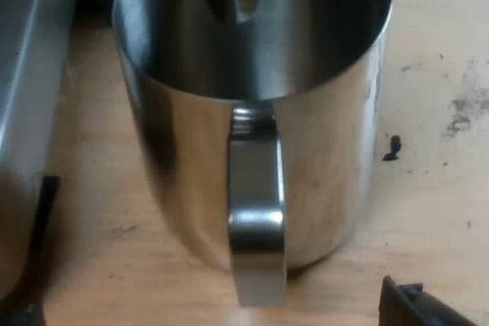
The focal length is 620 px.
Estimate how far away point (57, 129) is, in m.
0.27
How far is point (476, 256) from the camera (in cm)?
21.8
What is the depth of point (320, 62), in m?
0.21
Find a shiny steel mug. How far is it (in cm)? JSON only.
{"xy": [252, 59], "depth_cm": 21.9}
